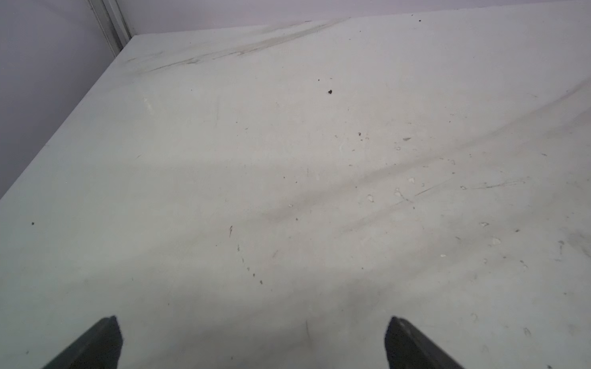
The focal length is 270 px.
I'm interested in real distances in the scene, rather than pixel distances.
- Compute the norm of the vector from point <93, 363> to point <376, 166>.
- 19.3 cm
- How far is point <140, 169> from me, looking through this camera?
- 21.1 cm
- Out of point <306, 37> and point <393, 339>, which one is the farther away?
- point <306, 37>
